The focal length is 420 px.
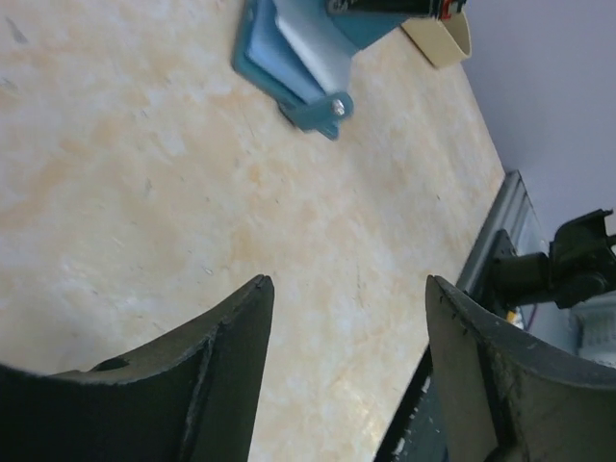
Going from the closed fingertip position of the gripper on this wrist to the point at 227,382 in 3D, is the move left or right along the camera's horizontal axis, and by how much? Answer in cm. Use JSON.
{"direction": "left", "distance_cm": 3.2}

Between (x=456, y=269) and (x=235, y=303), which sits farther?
(x=456, y=269)

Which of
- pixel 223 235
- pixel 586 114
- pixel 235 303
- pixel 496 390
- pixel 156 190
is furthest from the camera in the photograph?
pixel 586 114

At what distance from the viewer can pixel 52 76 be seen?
7.66 inches

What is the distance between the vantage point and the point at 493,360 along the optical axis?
7.5cm

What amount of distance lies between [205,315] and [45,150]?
12.8 centimetres

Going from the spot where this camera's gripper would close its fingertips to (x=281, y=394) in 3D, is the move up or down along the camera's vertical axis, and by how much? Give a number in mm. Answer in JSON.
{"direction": "down", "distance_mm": 76}

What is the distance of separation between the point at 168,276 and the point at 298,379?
0.103 metres

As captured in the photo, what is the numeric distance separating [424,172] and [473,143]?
0.196 metres

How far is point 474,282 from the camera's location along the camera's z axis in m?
0.465

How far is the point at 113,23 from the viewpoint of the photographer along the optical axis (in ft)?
0.727

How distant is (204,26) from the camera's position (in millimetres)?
266

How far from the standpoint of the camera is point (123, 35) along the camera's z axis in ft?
0.736

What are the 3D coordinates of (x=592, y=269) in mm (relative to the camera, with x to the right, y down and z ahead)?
(299, 40, 407)

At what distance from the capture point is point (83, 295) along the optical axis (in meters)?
0.183

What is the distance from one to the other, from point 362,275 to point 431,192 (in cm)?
17.7

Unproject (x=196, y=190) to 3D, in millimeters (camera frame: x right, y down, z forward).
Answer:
(-60, -22, 235)

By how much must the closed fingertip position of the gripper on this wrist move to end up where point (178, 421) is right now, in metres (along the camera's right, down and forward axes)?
(-0.035, 0.011, -0.079)

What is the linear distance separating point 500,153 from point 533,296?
368 millimetres

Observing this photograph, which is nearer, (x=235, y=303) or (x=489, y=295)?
(x=235, y=303)

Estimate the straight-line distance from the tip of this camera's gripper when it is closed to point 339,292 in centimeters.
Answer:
15.5

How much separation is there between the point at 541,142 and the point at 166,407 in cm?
79.1

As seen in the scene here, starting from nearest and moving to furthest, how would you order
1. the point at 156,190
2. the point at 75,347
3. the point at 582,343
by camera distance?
the point at 75,347, the point at 156,190, the point at 582,343

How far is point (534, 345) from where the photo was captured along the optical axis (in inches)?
3.21

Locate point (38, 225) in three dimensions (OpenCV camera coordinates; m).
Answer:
(-0.108, -0.002, 0.177)

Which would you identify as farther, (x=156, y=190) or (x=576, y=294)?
(x=576, y=294)

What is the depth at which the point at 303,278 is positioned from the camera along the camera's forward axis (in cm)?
27.8
